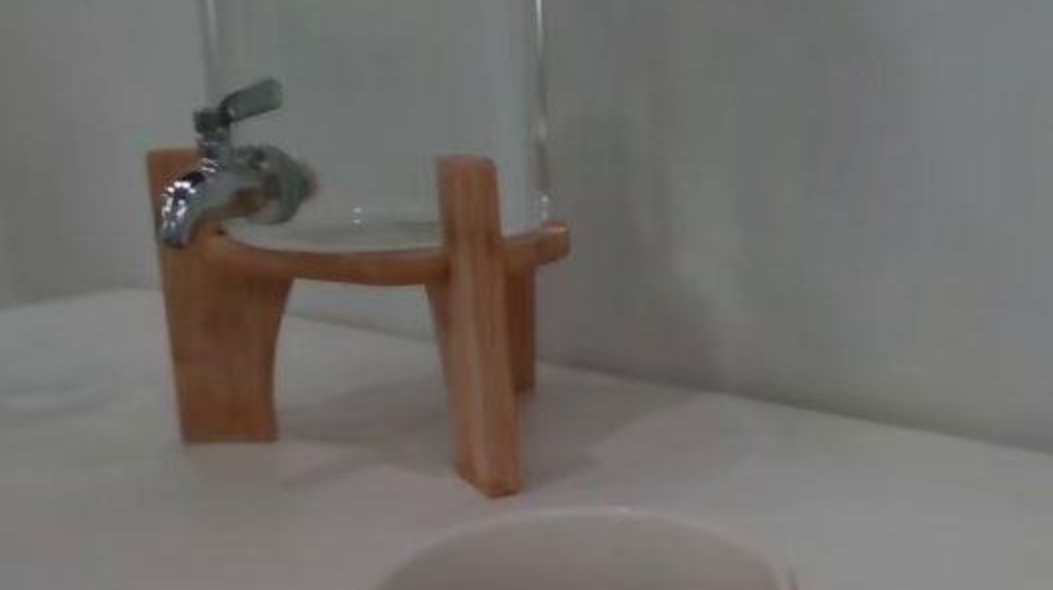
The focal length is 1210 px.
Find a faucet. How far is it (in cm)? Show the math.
Position in the image: (261, 185)
Edges: (199, 110), (239, 217)
Span in the image = √((239 - 199)² + (217 - 110)²) = 114 px
Real span ≈ 4.4 cm
Depth = focal length · real span / span in the image = 1210 · 4.4 / 114 = 46.7 cm
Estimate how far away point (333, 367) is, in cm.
74.0
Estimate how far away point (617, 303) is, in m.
0.708
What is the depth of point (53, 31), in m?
1.016
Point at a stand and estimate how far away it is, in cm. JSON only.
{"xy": [225, 285], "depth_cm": 57.4}
